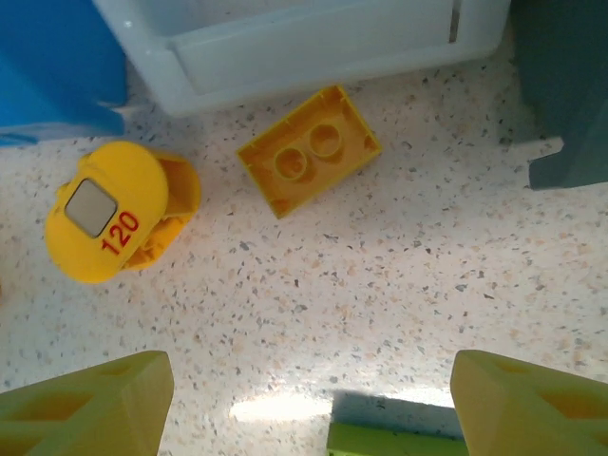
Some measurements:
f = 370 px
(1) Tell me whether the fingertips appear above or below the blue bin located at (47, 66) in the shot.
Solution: below
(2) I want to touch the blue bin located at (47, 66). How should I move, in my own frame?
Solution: 3.3 in left; 2.7 in up; 2.3 in forward
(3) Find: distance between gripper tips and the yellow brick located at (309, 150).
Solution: 3.3 in
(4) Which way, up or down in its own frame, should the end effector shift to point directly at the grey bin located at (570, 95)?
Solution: up
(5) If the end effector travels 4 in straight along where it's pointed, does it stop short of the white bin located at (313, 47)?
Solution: no
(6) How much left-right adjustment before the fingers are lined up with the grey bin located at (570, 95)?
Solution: 2.9 in right
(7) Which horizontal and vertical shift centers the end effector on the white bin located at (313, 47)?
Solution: 0.0 in right; 2.9 in up
